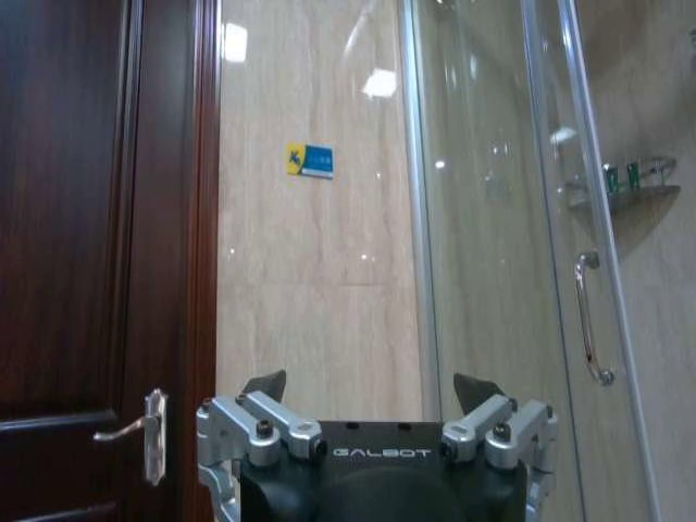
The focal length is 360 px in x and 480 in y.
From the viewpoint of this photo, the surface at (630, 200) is 1218 mm away.
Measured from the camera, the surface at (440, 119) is 1015 mm away.
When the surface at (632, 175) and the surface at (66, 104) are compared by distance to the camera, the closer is the surface at (66, 104).
